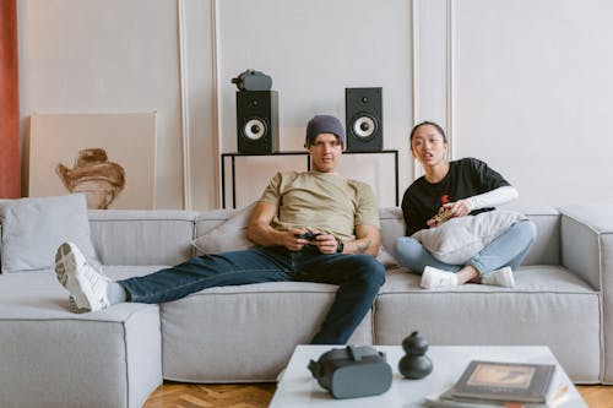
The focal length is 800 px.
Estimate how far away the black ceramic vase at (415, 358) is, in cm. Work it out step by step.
Endpoints: (415, 331), (415, 379)
Physical span ≈ 11.9 cm
Apparent span = 379 - 331 = 48 px
Distance from the camera = focal length · physical span / apparent span = 800 · 11.9 / 48 = 198.3 cm
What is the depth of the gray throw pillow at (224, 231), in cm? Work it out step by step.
Endpoints: (193, 246), (255, 204)
Physical span ≈ 32.6 cm
Apparent span = √((255 - 193)² + (246 - 204)²) = 75 px
Distance from the camera = focal length · physical span / apparent span = 800 · 32.6 / 75 = 347.7 cm
